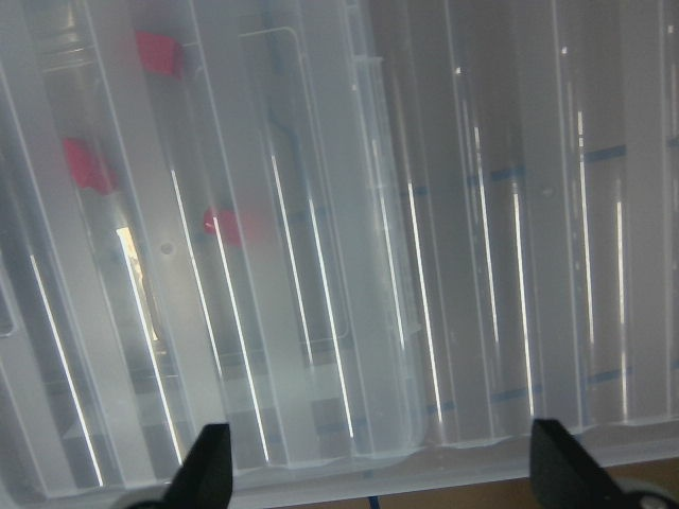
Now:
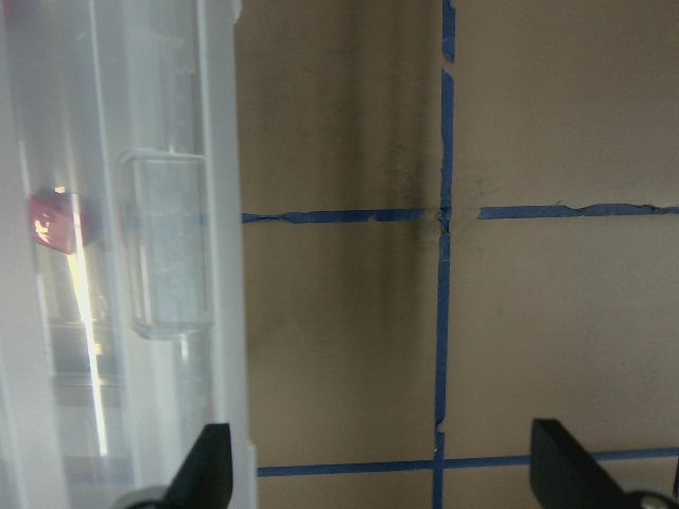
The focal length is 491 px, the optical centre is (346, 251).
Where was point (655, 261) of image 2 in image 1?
out of view
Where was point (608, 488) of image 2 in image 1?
on the gripper
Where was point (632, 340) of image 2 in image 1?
out of view
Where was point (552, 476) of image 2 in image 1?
on the gripper
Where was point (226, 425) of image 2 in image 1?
on the gripper
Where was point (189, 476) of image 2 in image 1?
on the gripper
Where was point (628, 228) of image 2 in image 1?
out of view
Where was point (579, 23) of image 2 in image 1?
out of view
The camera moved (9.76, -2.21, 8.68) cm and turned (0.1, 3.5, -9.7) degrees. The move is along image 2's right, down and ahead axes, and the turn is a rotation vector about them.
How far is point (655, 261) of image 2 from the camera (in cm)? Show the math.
In image 1: out of view, so can't triangulate
Depth ≈ 42.7 cm
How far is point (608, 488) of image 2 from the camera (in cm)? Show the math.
In image 1: it moves with the camera, so can't triangulate
Depth ≈ 11.0 cm
